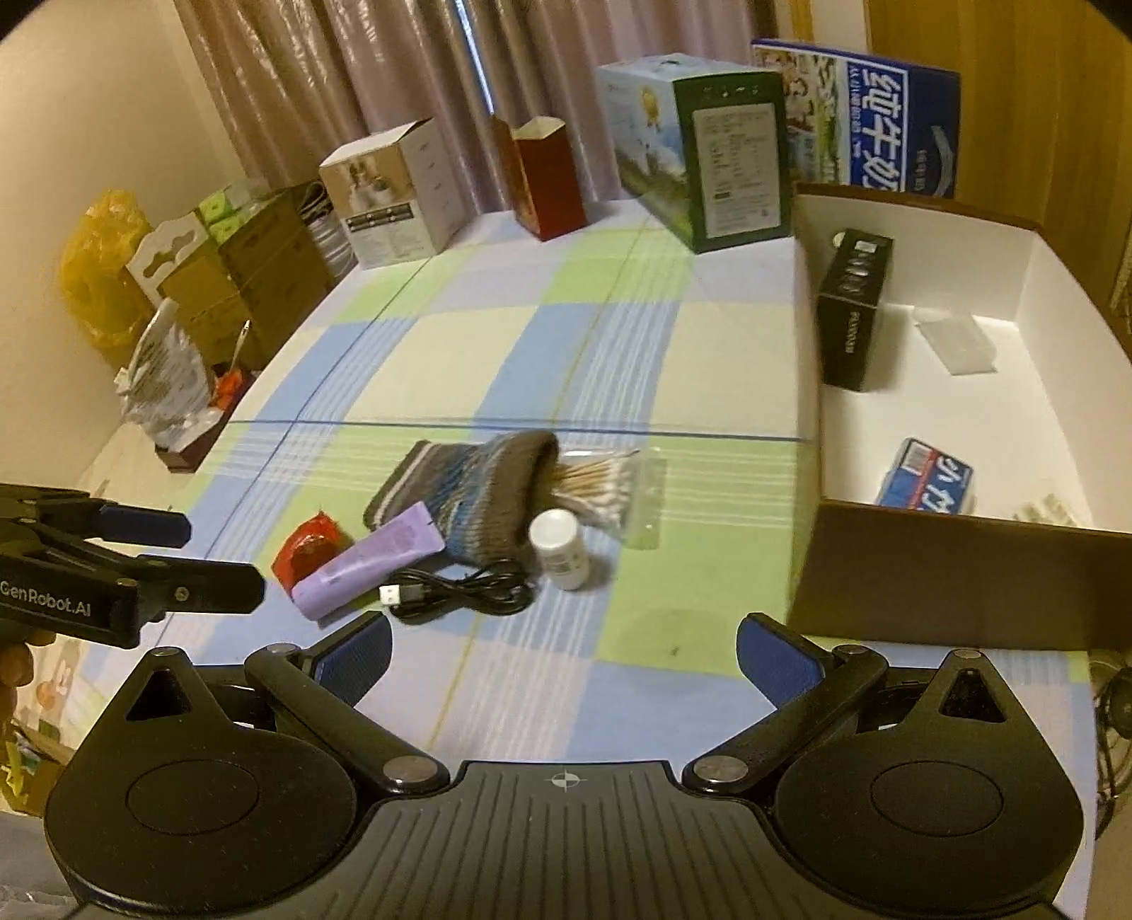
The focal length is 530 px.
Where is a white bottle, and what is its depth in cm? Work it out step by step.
Location: (559, 549)
Edges: (536, 559), (585, 542)
Span in the image = √((585 − 536)² + (559 − 542)²) = 52 px
True span ≈ 2.8 cm
Distance from the camera = focal length × true span / span in the image = 530 × 2.8 / 52 = 28.5 cm
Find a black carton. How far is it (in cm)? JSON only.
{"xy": [853, 312], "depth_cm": 30.5}
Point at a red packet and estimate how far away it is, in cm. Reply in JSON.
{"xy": [308, 553], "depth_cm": 34.4}
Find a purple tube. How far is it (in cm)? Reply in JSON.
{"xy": [368, 563], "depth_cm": 32.4}
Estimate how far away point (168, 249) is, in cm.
110.1
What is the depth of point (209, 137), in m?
1.298
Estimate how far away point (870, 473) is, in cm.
30.9
